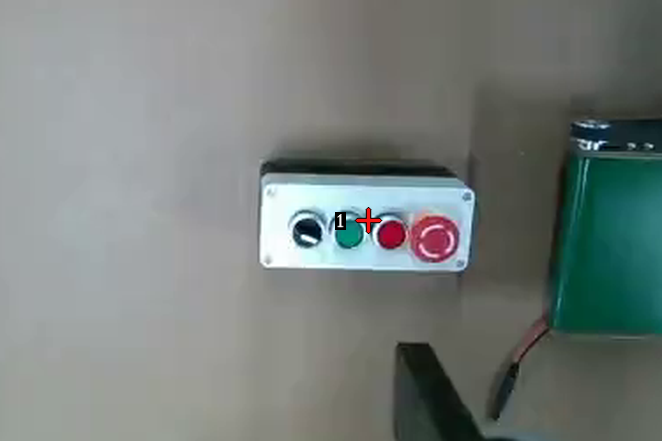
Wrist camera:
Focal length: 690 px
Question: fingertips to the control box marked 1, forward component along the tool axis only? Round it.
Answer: 39 centimeters

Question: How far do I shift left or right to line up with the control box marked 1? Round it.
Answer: 11 centimeters right

